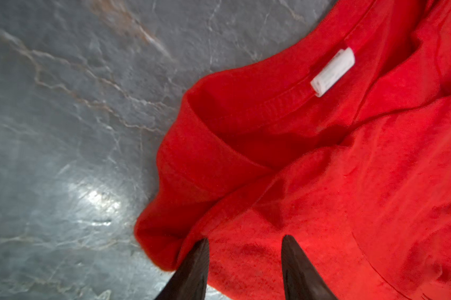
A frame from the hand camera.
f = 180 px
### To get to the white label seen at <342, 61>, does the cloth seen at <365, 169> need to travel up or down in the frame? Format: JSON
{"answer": "up"}

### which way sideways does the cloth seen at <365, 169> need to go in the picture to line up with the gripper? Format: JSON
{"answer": "left"}

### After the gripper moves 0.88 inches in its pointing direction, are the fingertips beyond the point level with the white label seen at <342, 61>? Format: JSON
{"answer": false}

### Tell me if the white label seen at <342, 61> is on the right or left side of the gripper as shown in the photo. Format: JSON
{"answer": "right"}

